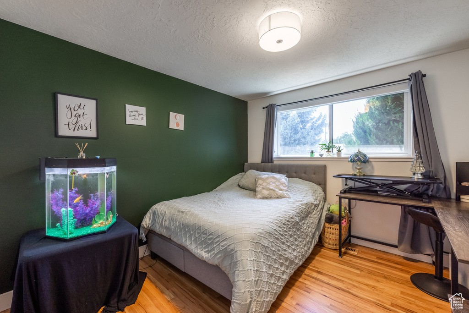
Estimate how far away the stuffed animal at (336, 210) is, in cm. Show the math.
Edges: (329, 208), (345, 214)
Actual size ≈ 24.8 cm
Size in pixels = √((345 - 329)² + (214 - 208)²) = 17 px
Focal length ≈ 190 px
Depth = focal length × actual size / size in pixels = 190 × 24.8 / 17 = 277.2 cm
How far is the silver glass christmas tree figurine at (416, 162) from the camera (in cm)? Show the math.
Edges: (419, 153), (411, 177)
Actual size ≈ 29.8 cm
Size in pixels = √((419 - 411)² + (177 - 153)²) = 25 px
Depth = focal length × actual size / size in pixels = 190 × 29.8 / 25 = 226.5 cm
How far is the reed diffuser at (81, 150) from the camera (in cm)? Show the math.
Edges: (83, 142), (83, 158)
Actual size ≈ 15.5 cm
Size in pixels = 158 - 142 = 16 px
Depth = focal length × actual size / size in pixels = 190 × 15.5 / 16 = 184.1 cm
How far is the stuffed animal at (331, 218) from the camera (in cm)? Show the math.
Edges: (324, 218), (338, 218)
Actual size ≈ 18.9 cm
Size in pixels = 338 - 324 = 14 px
Depth = focal length × actual size / size in pixels = 190 × 18.9 / 14 = 256.5 cm
